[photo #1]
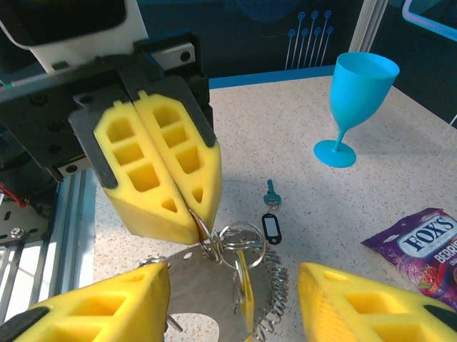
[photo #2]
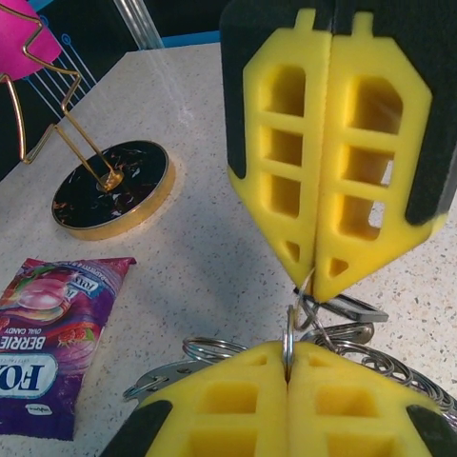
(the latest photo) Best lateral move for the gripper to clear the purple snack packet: right.
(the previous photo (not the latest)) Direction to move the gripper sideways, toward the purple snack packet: right.
